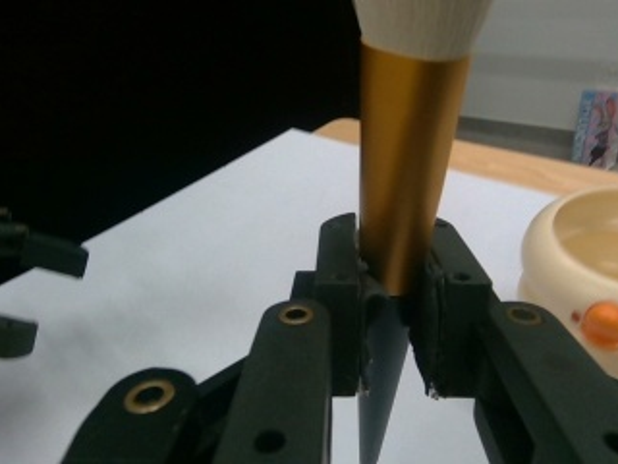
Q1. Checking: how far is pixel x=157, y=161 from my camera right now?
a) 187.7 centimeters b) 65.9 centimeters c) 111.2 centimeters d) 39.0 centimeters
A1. c

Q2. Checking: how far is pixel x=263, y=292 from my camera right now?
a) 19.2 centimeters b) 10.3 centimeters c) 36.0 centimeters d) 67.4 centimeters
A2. c

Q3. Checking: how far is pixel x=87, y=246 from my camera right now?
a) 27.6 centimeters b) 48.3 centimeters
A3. b

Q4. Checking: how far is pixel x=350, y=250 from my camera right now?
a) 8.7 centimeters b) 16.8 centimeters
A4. a

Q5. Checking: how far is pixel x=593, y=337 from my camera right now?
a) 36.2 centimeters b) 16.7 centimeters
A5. b

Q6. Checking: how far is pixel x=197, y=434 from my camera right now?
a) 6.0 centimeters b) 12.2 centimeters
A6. a

